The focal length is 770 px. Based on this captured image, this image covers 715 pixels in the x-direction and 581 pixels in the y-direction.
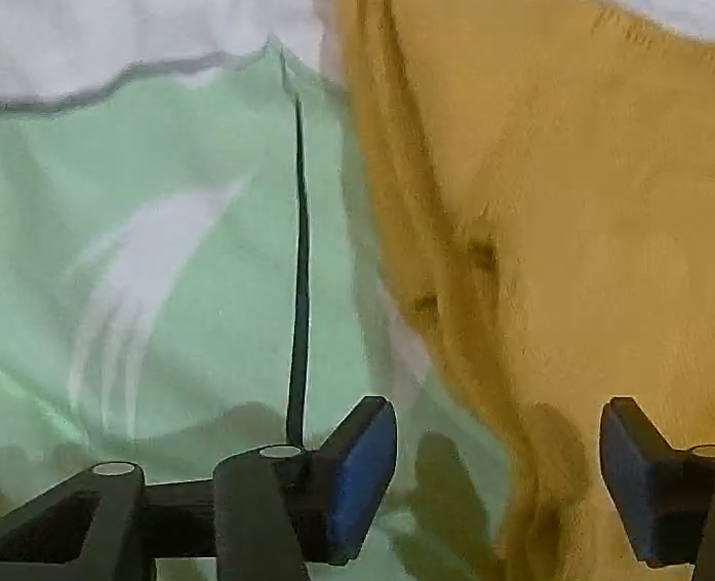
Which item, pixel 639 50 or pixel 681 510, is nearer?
pixel 681 510

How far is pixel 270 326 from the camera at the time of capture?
0.173 m

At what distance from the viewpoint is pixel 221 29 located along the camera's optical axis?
0.223 meters

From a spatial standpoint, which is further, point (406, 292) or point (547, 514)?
point (406, 292)

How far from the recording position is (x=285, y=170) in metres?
0.199

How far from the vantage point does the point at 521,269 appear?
165mm

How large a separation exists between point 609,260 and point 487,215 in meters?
0.033

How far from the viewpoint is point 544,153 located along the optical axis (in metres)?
0.190

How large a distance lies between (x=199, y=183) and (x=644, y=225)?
0.377 feet

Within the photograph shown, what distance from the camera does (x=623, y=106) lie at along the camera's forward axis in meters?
0.213

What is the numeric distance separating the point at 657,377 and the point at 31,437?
0.136 metres

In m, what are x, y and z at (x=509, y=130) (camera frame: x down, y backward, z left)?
(-0.041, -0.191, -0.039)

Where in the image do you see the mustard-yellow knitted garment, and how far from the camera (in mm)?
(664,215), 193 mm

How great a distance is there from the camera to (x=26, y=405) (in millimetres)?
144

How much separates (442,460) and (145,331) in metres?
0.071

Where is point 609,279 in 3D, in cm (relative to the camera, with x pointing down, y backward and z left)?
(-0.2, -17.4, -6.0)

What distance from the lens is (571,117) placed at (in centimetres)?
20.2

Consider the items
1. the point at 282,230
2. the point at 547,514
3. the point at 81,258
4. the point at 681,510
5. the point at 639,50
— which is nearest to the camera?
the point at 681,510
